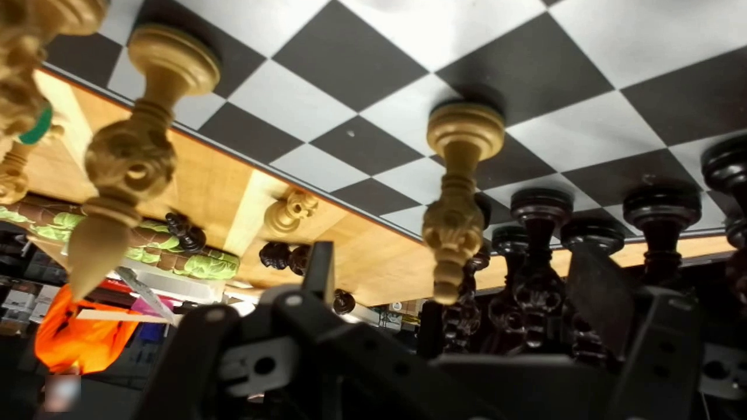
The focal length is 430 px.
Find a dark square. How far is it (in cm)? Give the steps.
Location: (338, 53)
Opposite edges: (302, 28), (388, 94)
Size in pixels = √((388 − 302)² + (94 − 28)²) = 108 px
Real size ≈ 3.7 cm
Distance = focal length × real size ÷ size in pixels = 430 × 3.7 ÷ 108 = 14.7 cm
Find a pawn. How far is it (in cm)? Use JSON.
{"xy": [190, 235], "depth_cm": 45.6}
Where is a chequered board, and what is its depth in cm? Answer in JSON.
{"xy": [610, 76], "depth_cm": 12.6}
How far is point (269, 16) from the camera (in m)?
0.13
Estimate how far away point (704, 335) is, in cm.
10.3
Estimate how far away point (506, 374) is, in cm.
9.0
